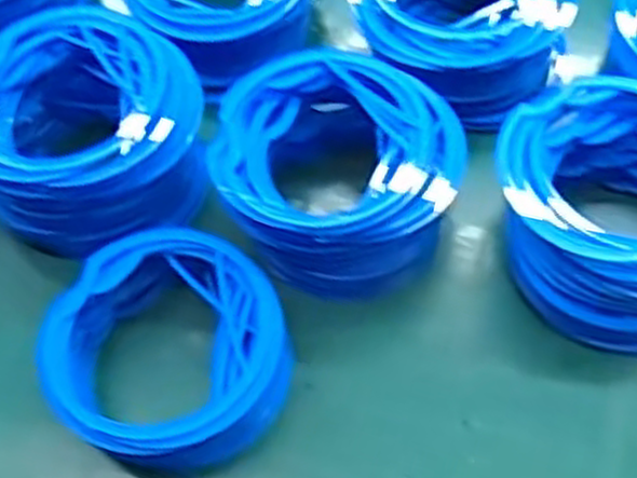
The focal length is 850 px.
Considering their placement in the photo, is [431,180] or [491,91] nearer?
[431,180]

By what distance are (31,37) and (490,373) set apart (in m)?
0.269

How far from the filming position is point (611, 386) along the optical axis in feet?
1.187

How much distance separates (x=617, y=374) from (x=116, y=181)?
23.7 centimetres

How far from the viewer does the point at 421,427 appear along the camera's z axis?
0.366m

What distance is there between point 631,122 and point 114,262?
244 millimetres

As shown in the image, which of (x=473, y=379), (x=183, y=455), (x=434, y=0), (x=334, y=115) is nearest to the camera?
(x=183, y=455)

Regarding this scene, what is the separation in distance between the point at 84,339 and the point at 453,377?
0.165 metres

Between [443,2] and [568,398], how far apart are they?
9.42 inches

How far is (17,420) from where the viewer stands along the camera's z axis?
0.376m

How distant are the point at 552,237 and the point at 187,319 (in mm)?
172

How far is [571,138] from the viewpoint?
1.262 ft

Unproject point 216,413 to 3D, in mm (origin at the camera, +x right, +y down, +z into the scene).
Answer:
(-41, 70, 342)

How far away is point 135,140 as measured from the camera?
38.6 cm

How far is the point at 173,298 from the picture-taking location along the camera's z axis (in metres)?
0.403

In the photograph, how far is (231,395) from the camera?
1.132 feet

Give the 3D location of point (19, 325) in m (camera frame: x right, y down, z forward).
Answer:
(-0.138, 0.040, 0.400)

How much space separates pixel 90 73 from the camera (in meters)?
0.447

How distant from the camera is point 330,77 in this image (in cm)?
40.4

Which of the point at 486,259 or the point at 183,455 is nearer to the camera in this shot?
the point at 183,455

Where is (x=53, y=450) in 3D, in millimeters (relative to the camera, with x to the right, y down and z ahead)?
(-113, 90, 368)

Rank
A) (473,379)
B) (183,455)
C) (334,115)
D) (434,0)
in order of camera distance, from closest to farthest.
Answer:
(183,455), (473,379), (334,115), (434,0)

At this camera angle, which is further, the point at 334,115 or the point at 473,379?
the point at 334,115
